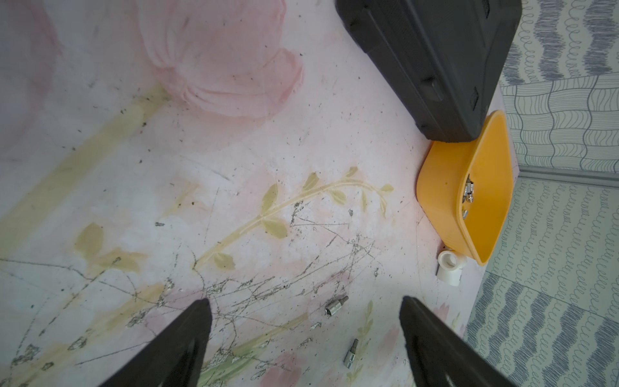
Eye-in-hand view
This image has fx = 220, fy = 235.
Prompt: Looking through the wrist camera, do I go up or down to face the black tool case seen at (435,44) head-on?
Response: up

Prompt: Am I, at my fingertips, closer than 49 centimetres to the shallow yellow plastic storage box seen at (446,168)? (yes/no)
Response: yes

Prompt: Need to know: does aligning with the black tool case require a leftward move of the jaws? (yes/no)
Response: no

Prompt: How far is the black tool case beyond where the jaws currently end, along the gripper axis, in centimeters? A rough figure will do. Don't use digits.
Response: fifteen centimetres

